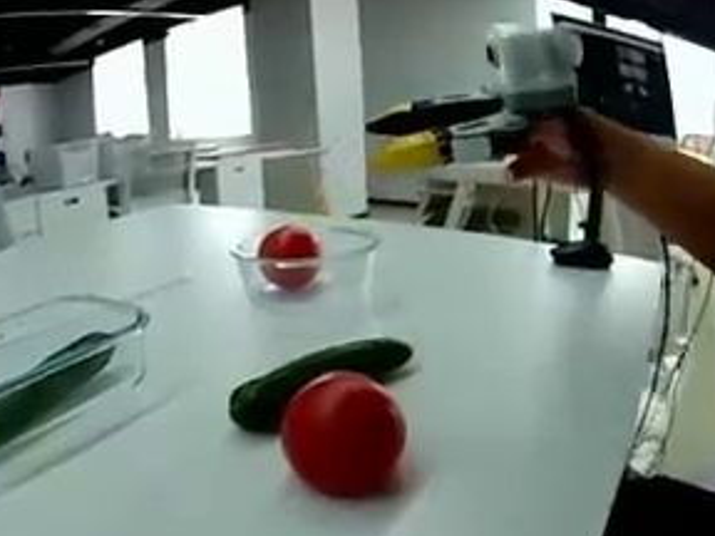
The distance from the red tomato at 343,430 to the dark green cucumber at 40,398 is 210 mm.
A grasp on the red tomato at 343,430 requires a jaw opening of about 67 mm.
Between the red tomato at 343,430 and the dark green cucumber at 40,398, the more distant from the lens is the dark green cucumber.
